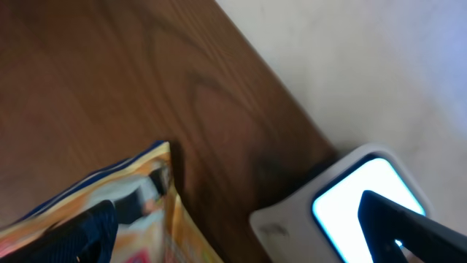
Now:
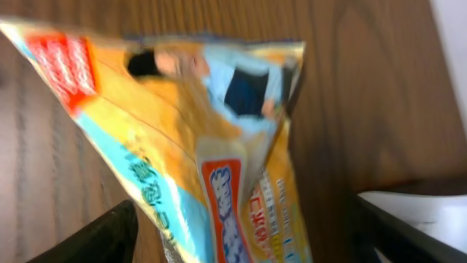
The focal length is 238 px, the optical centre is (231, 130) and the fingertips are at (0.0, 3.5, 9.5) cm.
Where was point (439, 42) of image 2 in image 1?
[271, 76]
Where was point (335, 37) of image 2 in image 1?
[195, 112]
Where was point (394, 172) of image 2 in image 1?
[275, 182]
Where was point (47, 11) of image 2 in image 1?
out of view
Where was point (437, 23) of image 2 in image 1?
[263, 65]
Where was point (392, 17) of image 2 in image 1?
[233, 76]
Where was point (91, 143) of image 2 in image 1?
out of view
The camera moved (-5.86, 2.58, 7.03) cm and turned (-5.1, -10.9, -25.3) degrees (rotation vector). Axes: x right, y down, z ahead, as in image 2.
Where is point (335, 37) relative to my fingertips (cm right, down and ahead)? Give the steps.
Match in image 1: (195, 112)
Lens distortion: small
With the camera's turn undone = (195, 112) rotated by (5.1, 10.9, 25.3) degrees = (255, 87)
Parallax in x = 255 - 335 = -80 px
Pixels from centre = 255 - 231 = 24 px
Depth = (focal length · move right - pixels from centre · move ahead) / parallax = (238 · (-5.86) - 24 · 7.03) / (-80) = (-1394.68 - 168.72) / (-80) = -1563.4 / (-80) = 19.5 cm
Right of the camera = (x - centre x) · depth / focal length = (335 - 231) · 19.5 / 238 = 8.5 cm
Down from the camera = (y - centre y) · depth / focal length = (37 - 130) · 19.5 / 238 = -7.6 cm
Offset = (right, down, depth) - fingertips = (8.5, -7.6, 19.5) - (0.0, 3.5, 9.5) = (8.5, -11.1, 10.0) cm
Would closing now pinch that exact spot? no
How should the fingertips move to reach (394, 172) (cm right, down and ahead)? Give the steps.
Match in image 1: (275, 182)
Lens distortion: small
With the camera's turn undone = (275, 182) rotated by (5.1, 10.9, 25.3) degrees = (298, 187)
Parallax in x = 298 - 394 = -96 px
Pixels from centre = 298 - 231 = 67 px
Depth = (focal length · move right - pixels from centre · move ahead) / parallax = (238 · (-5.86) - 67 · 7.03) / (-96) = (-1394.68 - 471.01) / (-96) = -1865.69 / (-96) = 19.4 cm
Right of the camera ≈ 13.5 cm
Down from the camera ≈ 3.4 cm
Offset = (right, down, depth) - fingertips = (13.5, 3.4, 19.4) - (0.0, 3.5, 9.5) = (13.5, -0.1, 9.9) cm
Would closing now pinch that exact spot? no
